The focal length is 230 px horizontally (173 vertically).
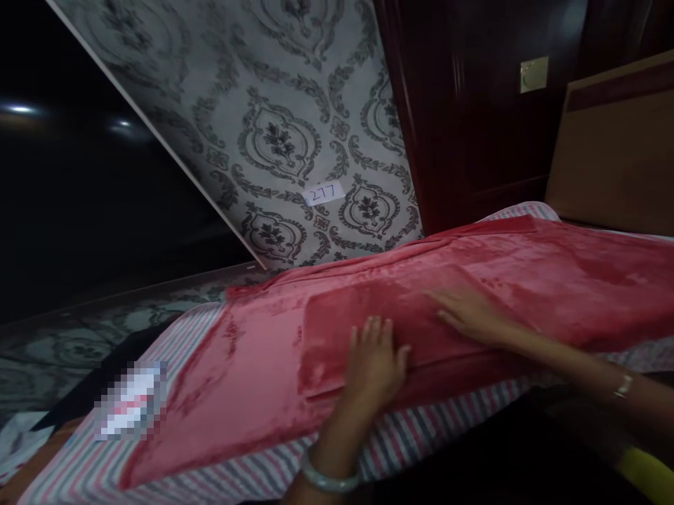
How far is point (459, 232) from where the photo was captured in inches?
31.53

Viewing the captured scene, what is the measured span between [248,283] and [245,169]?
548 millimetres

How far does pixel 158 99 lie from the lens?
1.858 feet

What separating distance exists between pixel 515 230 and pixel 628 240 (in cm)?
25.3

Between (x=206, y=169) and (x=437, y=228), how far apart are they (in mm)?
793

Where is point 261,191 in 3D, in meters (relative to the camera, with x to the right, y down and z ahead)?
(-0.223, -0.240, 0.708)

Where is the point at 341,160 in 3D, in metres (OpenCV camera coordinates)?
(0.018, -0.362, 0.681)

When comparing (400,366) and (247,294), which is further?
(247,294)

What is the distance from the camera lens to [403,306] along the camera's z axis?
46.3cm

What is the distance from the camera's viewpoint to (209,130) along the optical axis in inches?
23.93

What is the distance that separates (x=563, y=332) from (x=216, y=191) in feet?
3.024

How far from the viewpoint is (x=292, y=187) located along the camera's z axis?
71.0cm

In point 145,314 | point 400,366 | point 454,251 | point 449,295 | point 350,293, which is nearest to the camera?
point 400,366

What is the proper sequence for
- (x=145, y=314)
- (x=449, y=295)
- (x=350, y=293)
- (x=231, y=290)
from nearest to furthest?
(x=449, y=295)
(x=350, y=293)
(x=231, y=290)
(x=145, y=314)

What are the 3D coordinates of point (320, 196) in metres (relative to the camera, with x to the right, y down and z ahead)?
(-0.048, -0.235, 0.732)

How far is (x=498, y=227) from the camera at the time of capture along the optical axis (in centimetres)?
76.4

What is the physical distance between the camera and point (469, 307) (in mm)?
326

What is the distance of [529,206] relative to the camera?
810 mm

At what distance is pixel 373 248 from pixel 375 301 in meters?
0.398

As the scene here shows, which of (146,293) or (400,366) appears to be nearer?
(400,366)

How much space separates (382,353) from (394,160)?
690 mm

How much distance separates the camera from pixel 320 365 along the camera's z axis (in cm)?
39.6

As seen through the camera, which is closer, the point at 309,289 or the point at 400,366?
the point at 400,366
